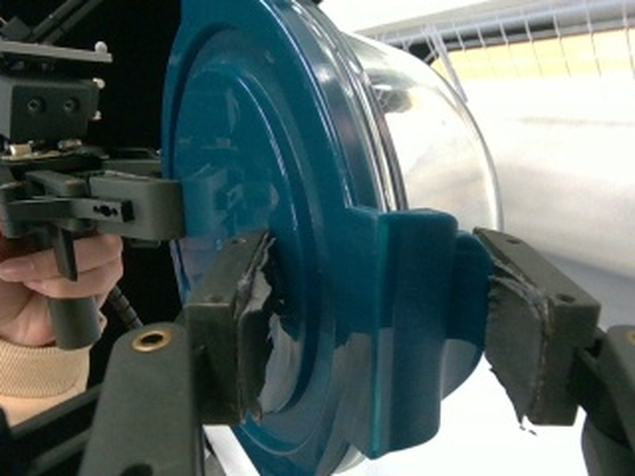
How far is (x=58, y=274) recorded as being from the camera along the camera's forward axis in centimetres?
23.7

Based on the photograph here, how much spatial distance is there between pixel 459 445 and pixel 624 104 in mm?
306

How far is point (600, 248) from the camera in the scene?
0.937 feet

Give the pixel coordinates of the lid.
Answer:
(254, 149)

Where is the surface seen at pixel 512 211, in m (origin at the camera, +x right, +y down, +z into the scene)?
(0.162, -0.022, 0.350)

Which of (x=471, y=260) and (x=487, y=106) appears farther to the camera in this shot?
(x=487, y=106)

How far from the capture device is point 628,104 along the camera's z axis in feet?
1.138

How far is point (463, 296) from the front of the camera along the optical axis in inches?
3.27

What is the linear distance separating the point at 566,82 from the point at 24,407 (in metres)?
0.525

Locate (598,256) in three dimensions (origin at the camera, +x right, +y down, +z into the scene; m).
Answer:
(0.190, 0.013, 0.283)

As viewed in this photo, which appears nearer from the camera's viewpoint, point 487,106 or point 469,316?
point 469,316

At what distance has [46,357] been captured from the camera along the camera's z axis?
28.3 cm

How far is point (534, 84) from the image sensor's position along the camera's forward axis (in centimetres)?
43.8

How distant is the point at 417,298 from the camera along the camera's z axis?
73mm

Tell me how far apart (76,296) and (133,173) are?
0.266 feet

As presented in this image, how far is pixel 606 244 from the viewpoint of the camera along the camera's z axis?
0.935 ft

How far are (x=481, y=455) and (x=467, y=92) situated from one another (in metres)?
0.397

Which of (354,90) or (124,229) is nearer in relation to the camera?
(354,90)
